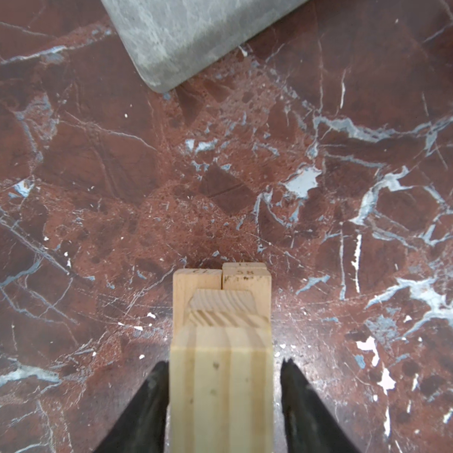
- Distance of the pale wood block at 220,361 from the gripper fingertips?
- 2.8 cm
